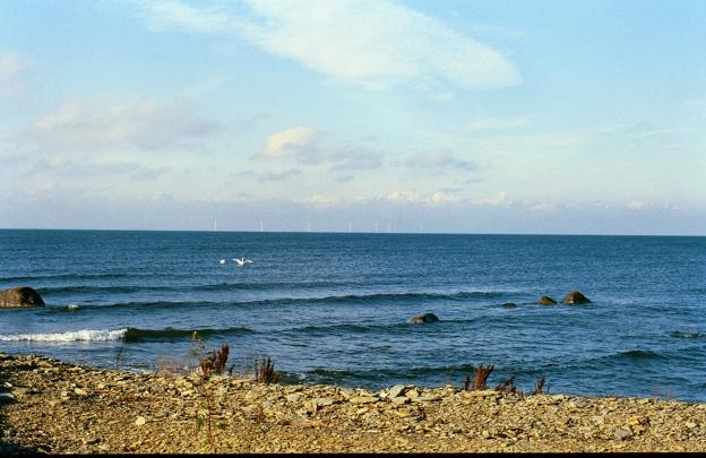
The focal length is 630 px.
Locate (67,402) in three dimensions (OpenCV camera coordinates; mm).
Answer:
(-5548, 3362, 12297)

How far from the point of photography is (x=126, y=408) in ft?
39.4

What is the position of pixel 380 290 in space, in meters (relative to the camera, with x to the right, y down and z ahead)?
(2.40, 5.29, 54.84)

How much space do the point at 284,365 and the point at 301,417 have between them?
11.7 metres

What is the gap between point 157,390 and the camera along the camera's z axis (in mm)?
13891

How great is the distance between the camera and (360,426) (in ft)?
36.3

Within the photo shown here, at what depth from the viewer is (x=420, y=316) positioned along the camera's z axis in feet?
118

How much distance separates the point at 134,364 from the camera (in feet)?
73.8

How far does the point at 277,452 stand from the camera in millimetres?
9156

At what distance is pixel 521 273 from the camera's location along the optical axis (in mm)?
78812

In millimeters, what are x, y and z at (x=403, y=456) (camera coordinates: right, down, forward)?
(648, 2926, 8148)

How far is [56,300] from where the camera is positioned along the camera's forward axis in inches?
1704

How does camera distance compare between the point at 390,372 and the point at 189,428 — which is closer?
the point at 189,428

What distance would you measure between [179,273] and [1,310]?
2991cm

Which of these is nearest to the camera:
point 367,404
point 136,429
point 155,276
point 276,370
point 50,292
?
point 136,429

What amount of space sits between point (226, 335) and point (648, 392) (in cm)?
1862

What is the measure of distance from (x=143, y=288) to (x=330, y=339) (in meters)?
26.3

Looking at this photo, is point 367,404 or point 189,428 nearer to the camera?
point 189,428

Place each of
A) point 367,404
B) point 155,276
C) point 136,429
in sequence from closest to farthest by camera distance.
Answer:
point 136,429 → point 367,404 → point 155,276

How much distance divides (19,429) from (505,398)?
31.8ft

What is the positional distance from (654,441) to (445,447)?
149 inches

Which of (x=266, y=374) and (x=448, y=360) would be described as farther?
(x=448, y=360)

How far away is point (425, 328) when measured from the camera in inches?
1335
